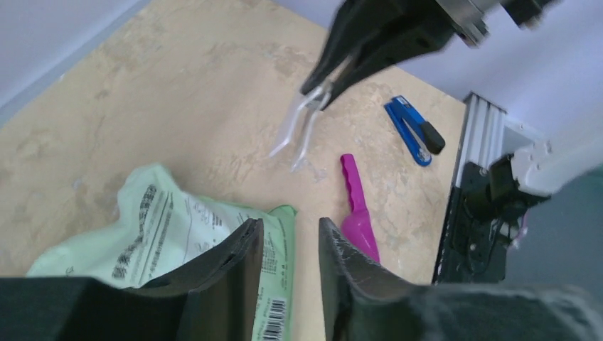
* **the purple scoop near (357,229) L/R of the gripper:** Right.
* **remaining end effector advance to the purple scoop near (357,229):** 6.5 in.
